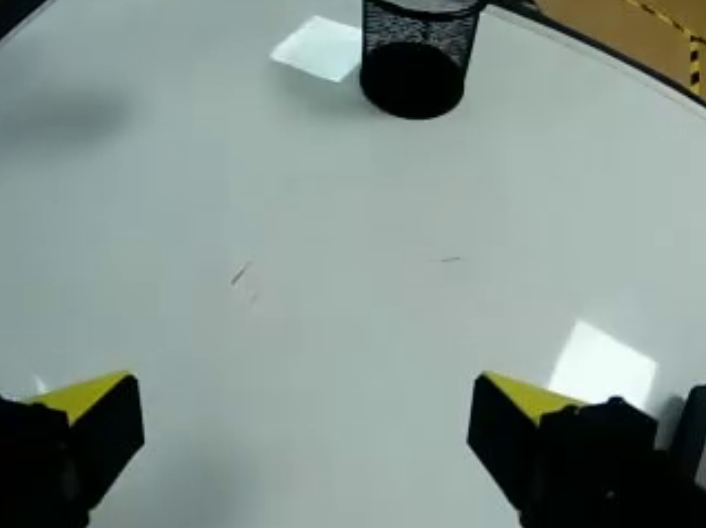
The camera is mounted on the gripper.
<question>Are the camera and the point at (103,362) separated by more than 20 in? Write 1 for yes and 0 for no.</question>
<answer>0</answer>
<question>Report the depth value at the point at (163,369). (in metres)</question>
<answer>approx. 0.250 m</answer>
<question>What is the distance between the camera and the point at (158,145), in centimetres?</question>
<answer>approx. 31.6 cm</answer>
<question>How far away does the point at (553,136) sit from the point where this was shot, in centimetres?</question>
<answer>approx. 32.4 cm</answer>
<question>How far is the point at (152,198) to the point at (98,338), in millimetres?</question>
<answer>approx. 103 mm</answer>
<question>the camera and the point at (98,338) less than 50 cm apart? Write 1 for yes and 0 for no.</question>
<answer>1</answer>
